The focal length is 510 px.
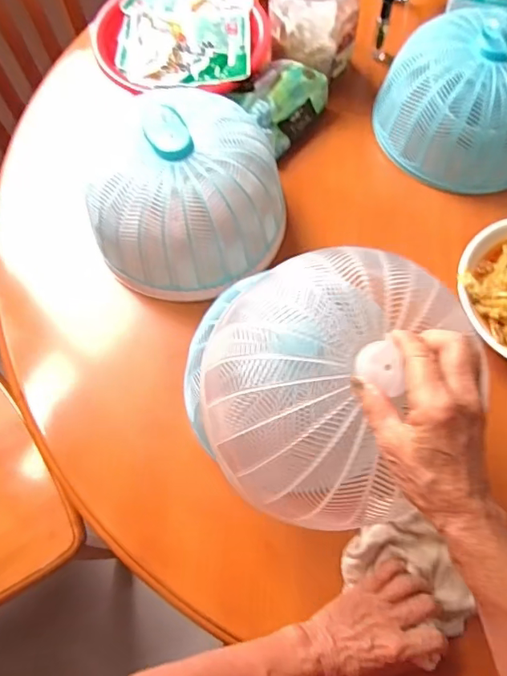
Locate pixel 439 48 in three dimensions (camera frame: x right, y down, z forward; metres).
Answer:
(0.226, -0.342, 0.654)

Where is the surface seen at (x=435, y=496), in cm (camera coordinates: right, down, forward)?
(11.0, 9.8, 29.4)

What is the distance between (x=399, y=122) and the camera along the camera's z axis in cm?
68.1

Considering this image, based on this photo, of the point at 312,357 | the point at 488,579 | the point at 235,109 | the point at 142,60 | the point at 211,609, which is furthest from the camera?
the point at 142,60

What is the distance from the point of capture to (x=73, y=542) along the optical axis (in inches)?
31.33

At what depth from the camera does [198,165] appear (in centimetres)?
56.7

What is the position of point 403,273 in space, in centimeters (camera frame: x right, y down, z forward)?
(11.6, -4.6, 39.7)

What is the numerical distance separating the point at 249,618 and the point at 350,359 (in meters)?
0.288

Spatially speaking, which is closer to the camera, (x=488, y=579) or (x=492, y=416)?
(x=488, y=579)

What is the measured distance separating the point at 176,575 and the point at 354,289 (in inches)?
12.66

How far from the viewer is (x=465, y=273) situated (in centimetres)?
59.0

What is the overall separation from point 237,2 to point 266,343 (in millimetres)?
586

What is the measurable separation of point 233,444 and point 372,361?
0.132 m

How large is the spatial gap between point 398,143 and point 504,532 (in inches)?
21.29

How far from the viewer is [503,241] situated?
62.2 cm

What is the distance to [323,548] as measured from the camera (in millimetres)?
501

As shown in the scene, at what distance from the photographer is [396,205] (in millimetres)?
683

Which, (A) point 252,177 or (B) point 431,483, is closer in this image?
(B) point 431,483

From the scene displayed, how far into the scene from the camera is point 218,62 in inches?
27.48

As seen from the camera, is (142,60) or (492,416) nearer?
(492,416)

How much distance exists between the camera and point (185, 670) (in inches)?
13.46

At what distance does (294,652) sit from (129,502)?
0.739 ft

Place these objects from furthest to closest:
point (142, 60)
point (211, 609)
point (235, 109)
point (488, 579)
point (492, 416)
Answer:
1. point (142, 60)
2. point (235, 109)
3. point (492, 416)
4. point (211, 609)
5. point (488, 579)
